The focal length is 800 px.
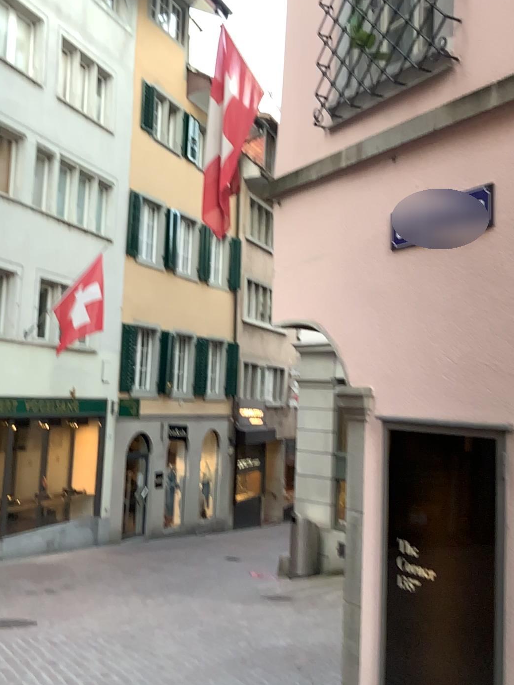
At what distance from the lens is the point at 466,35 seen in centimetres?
408

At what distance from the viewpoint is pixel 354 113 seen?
15.8ft

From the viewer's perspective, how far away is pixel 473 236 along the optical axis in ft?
12.9

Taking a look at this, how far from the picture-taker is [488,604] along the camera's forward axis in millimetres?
3689

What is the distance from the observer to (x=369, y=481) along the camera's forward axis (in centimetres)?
457

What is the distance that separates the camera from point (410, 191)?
173 inches

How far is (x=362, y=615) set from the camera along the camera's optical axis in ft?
14.9

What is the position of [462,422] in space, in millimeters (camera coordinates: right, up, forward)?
(991, -384, 3906)

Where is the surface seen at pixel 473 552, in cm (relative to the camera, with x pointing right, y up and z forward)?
(101, -98, 379)

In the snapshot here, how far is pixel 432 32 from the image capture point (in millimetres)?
4271

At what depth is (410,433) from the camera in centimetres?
426

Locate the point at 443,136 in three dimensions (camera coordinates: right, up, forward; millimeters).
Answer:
(977, 1081, 4189)
